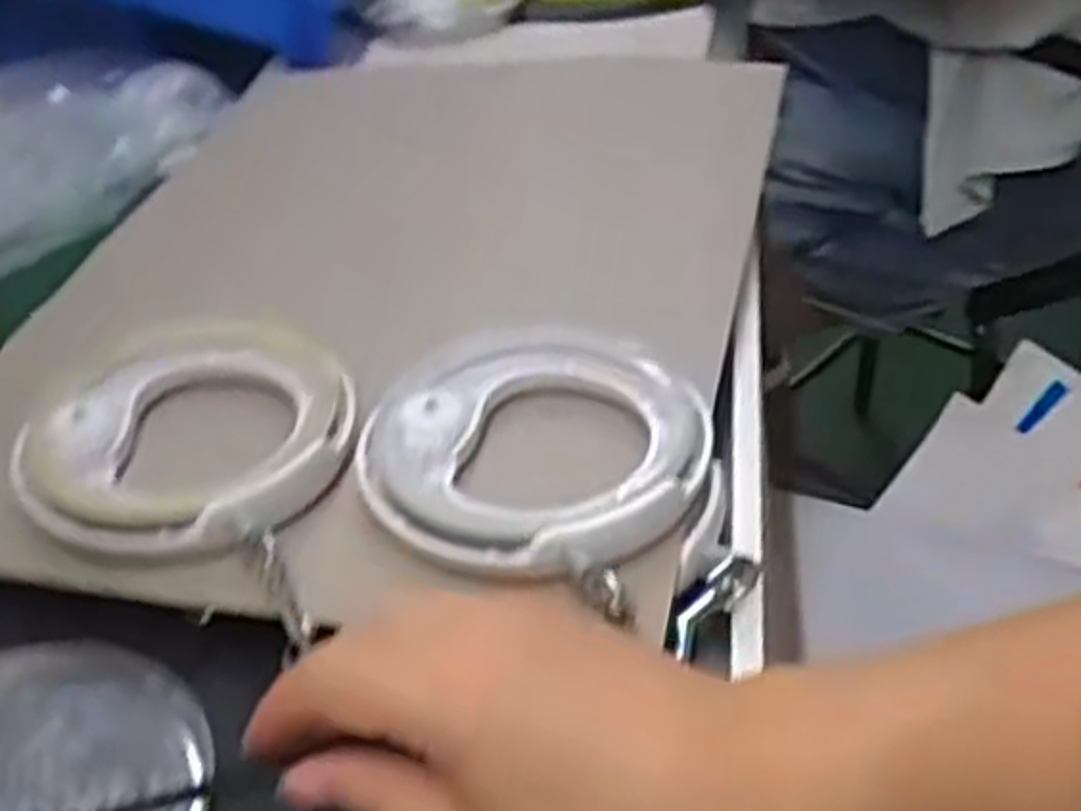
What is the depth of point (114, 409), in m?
0.49
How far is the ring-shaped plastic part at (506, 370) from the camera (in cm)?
48.2
